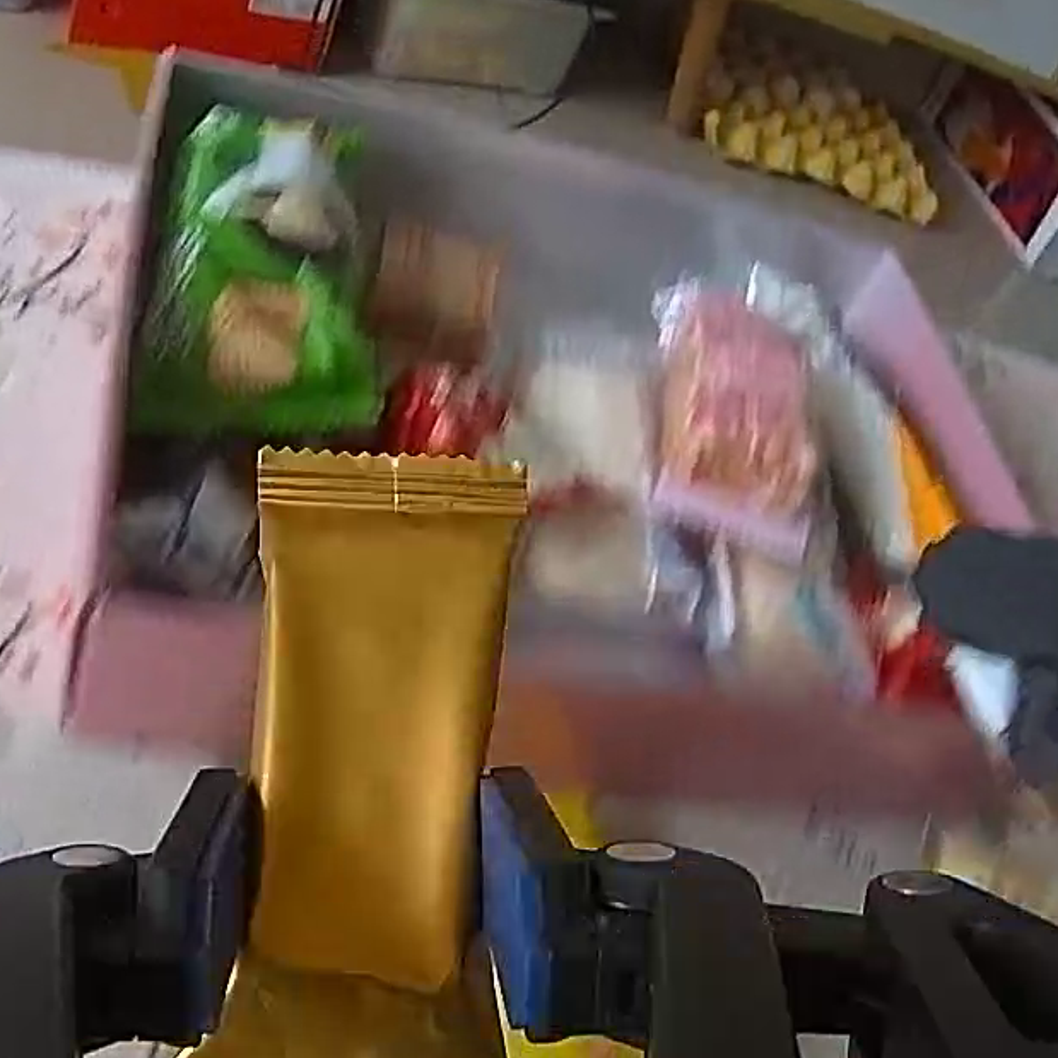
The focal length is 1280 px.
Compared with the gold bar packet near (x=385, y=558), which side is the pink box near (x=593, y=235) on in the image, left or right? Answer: Right.
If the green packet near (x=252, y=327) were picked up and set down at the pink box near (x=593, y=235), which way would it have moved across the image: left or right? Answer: Right.
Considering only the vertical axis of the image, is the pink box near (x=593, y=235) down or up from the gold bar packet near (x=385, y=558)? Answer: Up.
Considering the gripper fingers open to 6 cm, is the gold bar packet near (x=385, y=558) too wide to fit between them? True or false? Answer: False.
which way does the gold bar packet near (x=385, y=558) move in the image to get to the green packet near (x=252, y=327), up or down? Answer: Up.
